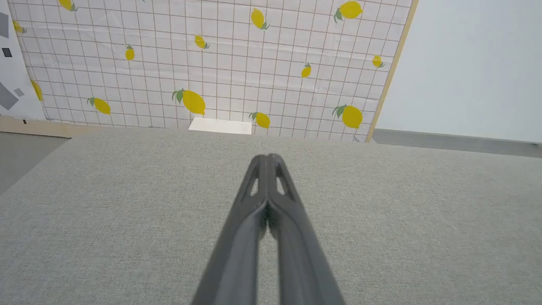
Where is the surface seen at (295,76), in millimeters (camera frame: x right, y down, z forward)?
(75, -243, 823)

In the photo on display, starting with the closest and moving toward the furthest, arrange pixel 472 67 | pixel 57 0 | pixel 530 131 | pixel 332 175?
pixel 332 175
pixel 57 0
pixel 472 67
pixel 530 131

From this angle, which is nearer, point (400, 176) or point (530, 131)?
point (400, 176)

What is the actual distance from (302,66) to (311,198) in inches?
23.36

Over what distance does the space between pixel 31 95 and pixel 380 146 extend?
107.9 centimetres

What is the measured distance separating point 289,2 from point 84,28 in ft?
1.99

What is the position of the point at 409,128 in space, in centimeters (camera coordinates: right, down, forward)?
(59.1, -10.6, 113.7)

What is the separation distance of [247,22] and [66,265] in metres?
0.71

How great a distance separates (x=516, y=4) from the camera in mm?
886

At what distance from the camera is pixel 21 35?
704mm

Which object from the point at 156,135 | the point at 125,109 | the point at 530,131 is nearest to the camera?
the point at 156,135

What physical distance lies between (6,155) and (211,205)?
988mm

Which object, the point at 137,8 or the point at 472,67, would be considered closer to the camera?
the point at 137,8

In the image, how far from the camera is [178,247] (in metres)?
0.23

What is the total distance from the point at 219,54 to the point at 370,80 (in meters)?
0.48

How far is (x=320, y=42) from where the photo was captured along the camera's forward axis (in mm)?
770

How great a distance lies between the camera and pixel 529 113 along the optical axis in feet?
3.68

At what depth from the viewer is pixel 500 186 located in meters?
0.39

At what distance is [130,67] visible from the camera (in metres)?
0.78

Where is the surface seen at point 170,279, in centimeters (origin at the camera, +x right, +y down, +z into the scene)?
(-8.3, 10.5, 21.1)

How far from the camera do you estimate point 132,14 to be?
69.9 cm

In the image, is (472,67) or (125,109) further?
(472,67)

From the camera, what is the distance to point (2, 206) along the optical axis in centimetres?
25.5
